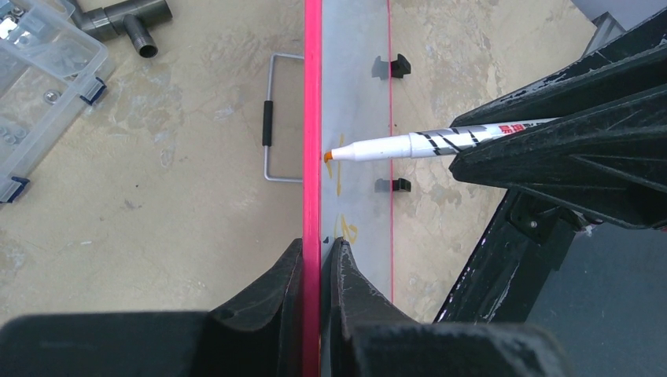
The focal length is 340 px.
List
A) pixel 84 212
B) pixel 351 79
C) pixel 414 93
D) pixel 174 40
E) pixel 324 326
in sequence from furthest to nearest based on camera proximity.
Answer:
pixel 414 93 > pixel 174 40 > pixel 84 212 > pixel 351 79 > pixel 324 326

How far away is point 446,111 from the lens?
0.45 metres

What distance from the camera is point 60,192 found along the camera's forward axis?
0.33 meters

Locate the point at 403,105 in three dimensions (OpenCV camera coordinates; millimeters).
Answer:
(83, -112, 438)

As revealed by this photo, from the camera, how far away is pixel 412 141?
0.12 m

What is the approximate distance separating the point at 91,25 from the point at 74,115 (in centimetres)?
9.1

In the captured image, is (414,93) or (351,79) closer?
(351,79)

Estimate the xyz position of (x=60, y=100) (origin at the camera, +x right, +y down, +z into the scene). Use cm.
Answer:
(-26.0, -8.6, 31.3)

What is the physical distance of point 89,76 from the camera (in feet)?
1.06

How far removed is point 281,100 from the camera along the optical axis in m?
0.40

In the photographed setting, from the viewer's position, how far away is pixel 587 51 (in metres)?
0.53

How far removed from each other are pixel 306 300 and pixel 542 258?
1.529 ft

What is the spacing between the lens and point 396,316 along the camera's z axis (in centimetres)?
7.7

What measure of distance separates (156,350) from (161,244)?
1.189 ft

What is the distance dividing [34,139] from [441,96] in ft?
1.49

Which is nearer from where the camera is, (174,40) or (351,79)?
(351,79)

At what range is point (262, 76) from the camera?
393 mm
